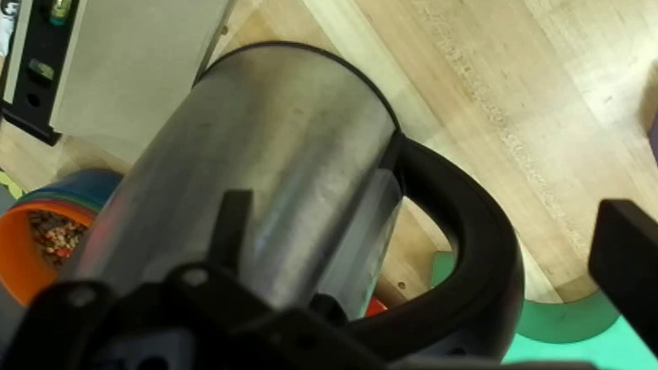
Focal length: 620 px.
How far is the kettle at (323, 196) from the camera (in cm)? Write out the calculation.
Physical span ≈ 18.8 cm
Endpoints: (143, 152), (517, 244)
Span in the image = √((517 − 143)² + (244 − 152)²) = 385 px
Distance from the camera = focal length × physical span ÷ span in the image = 620 × 18.8 ÷ 385 = 30.3 cm
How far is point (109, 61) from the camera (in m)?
0.412
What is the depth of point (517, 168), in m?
0.387
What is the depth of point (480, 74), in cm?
36.3
